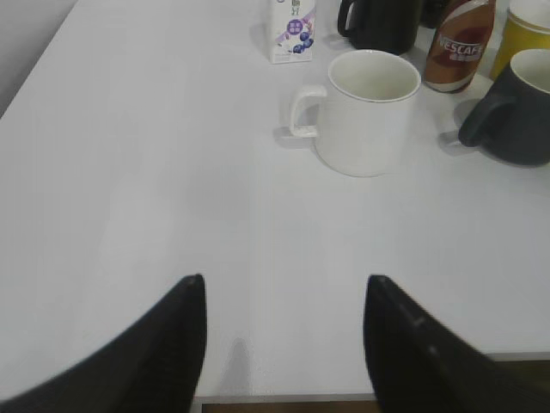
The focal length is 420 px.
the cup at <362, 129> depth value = 14.6 in
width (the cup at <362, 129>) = 4.1 in
